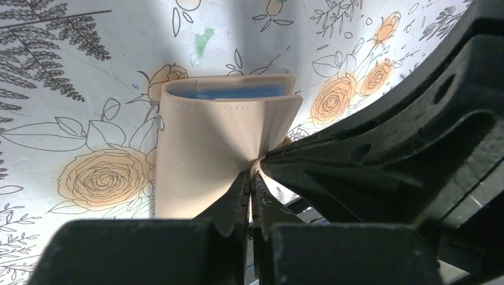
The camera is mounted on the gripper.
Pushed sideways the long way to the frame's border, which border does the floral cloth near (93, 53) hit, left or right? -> right
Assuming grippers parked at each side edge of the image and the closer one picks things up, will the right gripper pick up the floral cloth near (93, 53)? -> no
